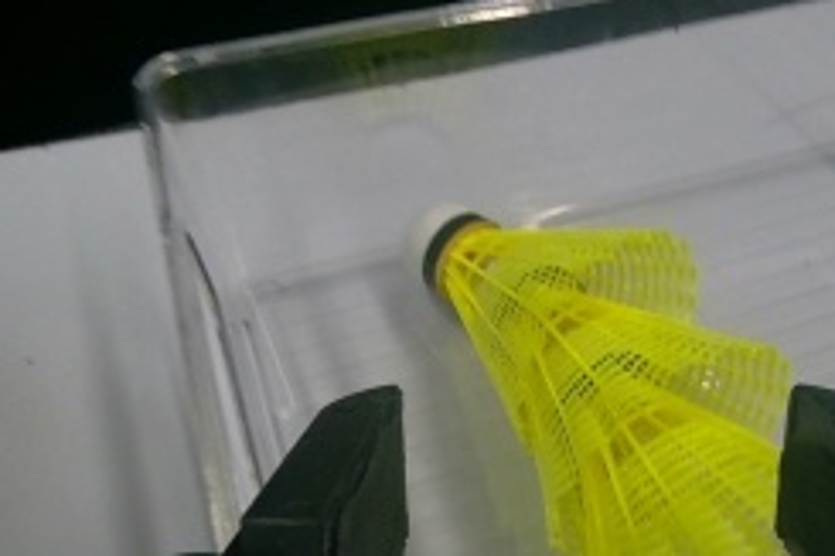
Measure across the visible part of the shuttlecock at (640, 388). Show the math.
Real size: about 4.9 cm
Edge pixels: (527, 442), (740, 342)
Apparent size = sqrt((740 - 527)^2 + (442 - 342)^2) = 235 px
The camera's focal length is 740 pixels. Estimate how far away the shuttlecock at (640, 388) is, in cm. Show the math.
Depth = focal length * real size / apparent size = 740 * 4.9 / 235 = 15.4 cm
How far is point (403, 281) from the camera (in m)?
0.231
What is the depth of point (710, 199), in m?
0.265
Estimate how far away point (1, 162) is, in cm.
24.1
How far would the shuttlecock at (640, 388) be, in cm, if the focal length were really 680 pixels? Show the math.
Depth = focal length * real size / apparent size = 680 * 4.9 / 235 = 14.2 cm
